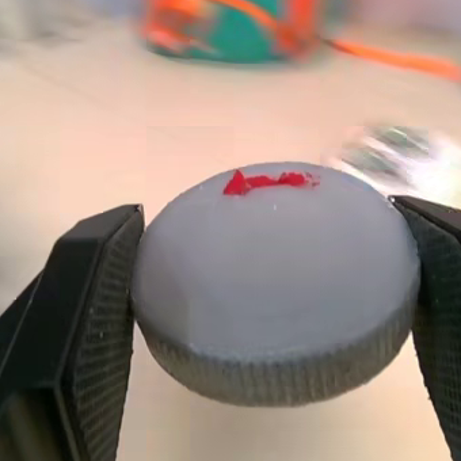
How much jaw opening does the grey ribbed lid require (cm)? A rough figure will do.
4 cm

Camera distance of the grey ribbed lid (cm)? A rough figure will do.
8 cm

